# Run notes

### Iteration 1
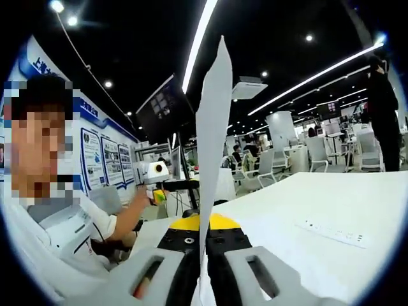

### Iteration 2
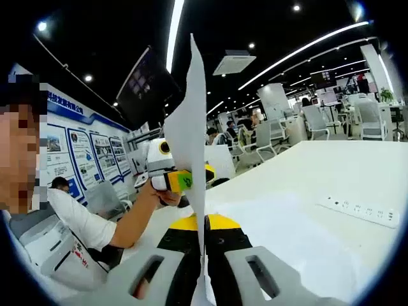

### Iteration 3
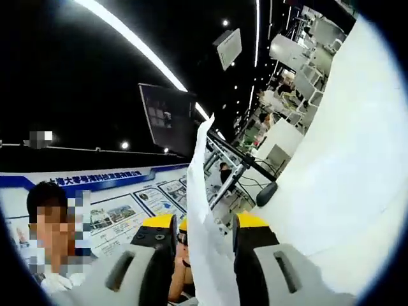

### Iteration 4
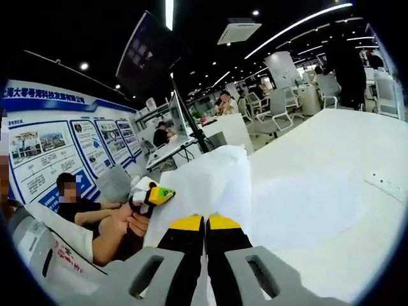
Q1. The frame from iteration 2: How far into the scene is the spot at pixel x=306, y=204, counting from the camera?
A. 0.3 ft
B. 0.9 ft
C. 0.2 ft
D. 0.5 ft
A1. B

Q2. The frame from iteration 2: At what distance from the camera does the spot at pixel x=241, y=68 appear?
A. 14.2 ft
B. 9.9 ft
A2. B

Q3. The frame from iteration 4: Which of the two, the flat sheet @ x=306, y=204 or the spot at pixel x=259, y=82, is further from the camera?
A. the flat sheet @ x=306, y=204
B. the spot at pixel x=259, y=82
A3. B

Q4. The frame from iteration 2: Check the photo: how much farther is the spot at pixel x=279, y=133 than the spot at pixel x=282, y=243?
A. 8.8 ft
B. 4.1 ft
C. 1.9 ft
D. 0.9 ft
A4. A

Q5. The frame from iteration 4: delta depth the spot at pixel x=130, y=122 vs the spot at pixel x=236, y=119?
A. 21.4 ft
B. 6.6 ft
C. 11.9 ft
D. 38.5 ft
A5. B

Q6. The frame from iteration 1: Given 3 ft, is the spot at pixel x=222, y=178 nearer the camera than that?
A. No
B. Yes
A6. A

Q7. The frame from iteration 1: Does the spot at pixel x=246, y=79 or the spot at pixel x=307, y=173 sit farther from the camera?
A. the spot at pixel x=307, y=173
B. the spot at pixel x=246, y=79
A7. B

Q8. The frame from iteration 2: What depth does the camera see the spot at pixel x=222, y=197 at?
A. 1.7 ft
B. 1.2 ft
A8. A

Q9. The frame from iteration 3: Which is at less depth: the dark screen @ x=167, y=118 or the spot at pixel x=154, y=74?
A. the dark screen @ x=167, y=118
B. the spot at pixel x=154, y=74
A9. A

